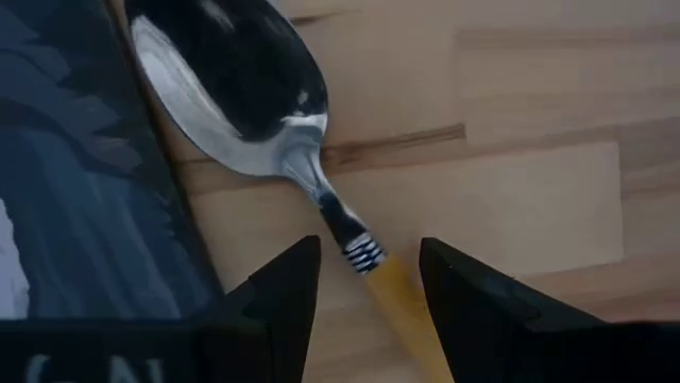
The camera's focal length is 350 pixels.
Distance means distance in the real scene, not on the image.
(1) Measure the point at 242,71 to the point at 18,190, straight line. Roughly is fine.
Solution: 7cm
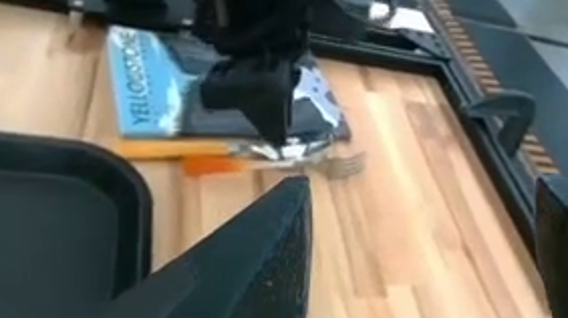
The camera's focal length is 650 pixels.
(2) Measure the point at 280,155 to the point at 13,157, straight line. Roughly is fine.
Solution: 22cm
